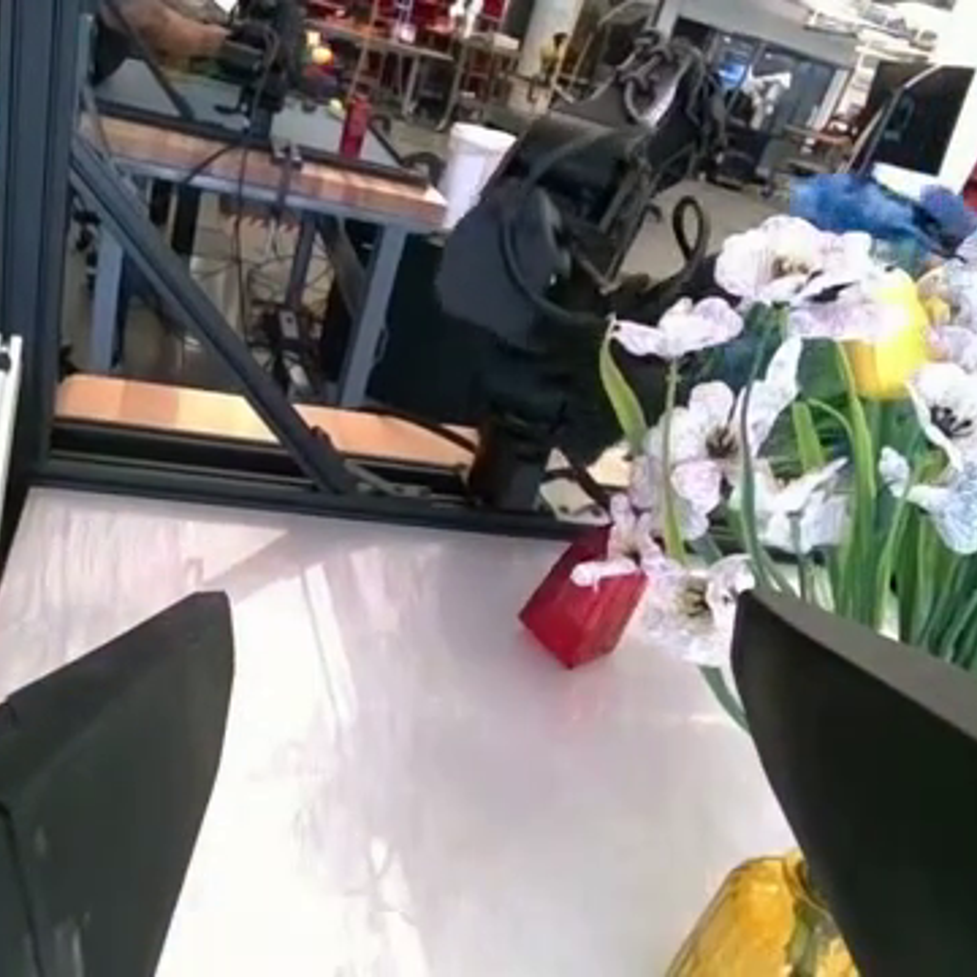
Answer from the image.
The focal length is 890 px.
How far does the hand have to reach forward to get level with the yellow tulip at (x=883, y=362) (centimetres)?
About 15.9 centimetres.
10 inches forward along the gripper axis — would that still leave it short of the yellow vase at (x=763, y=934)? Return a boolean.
False
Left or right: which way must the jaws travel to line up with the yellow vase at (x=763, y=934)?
I'd say right.
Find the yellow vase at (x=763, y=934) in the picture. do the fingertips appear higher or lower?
The fingertips are higher in the picture.
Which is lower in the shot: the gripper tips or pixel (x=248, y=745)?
Pixel (x=248, y=745) is lower in the shot.
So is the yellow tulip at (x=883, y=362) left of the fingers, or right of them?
That's right.
